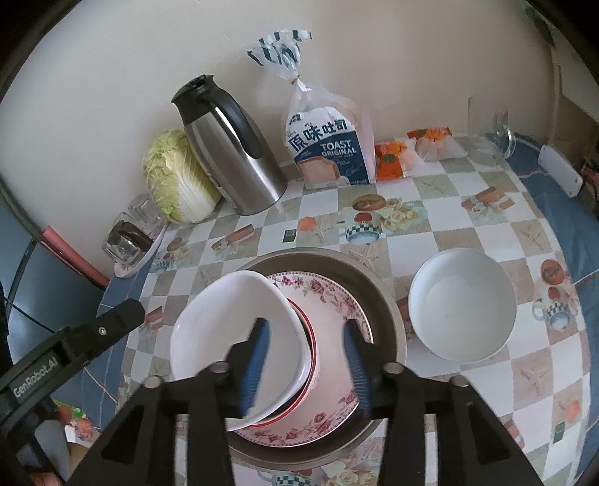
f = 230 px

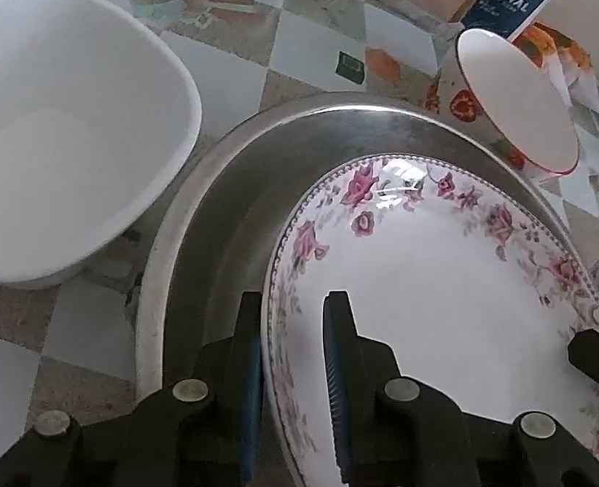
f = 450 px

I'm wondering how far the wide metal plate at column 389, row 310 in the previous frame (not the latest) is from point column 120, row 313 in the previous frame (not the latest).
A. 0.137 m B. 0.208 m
B
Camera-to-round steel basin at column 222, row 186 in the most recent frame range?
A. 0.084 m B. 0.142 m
B
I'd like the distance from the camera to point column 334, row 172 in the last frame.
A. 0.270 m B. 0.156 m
B
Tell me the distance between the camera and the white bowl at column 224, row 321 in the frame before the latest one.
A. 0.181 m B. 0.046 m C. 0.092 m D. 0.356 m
A
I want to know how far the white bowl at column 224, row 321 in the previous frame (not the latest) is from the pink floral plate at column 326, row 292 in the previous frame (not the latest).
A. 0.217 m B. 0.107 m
B
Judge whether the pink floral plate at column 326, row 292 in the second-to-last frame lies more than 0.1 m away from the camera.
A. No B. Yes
B
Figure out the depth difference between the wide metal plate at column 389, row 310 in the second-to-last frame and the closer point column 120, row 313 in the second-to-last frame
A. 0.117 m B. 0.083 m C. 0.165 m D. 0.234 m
B
